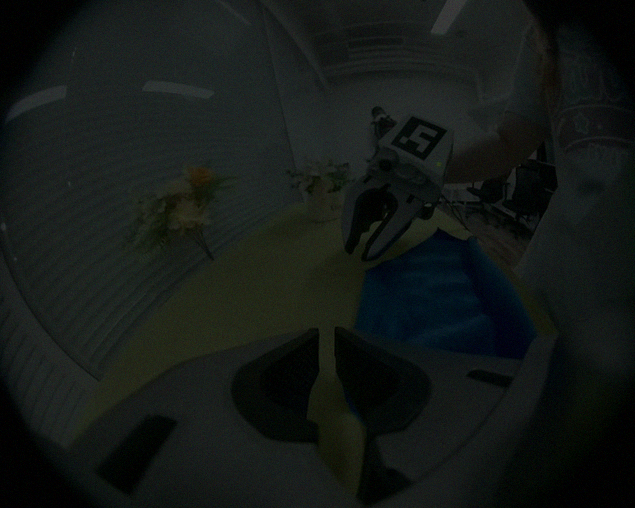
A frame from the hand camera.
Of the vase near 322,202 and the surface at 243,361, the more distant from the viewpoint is the vase near 322,202.
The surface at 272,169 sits 0.62m from the camera.
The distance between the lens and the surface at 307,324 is 0.15m.
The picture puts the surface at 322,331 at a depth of 0.14m.
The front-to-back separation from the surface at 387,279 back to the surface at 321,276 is 0.04m.
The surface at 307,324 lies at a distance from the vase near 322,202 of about 0.32m.
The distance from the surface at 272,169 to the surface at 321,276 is 0.62m.
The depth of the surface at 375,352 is 0.07m.
